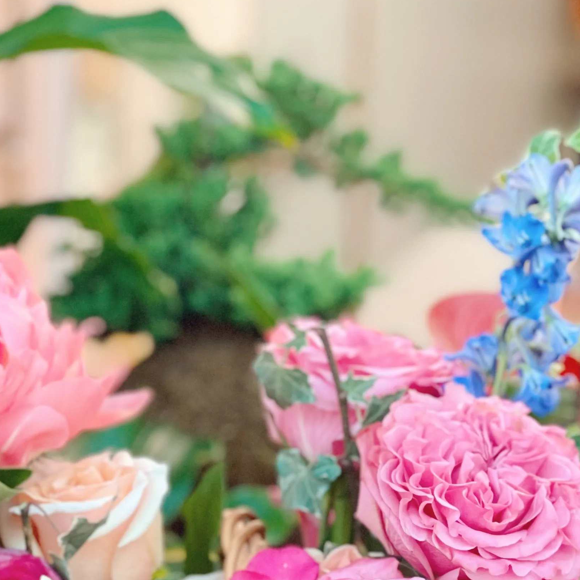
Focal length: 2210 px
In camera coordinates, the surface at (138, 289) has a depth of 1395 mm.
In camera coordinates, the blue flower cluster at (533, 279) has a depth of 940 mm.
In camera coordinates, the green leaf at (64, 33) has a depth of 1213 mm.
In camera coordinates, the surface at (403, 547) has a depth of 892 mm.
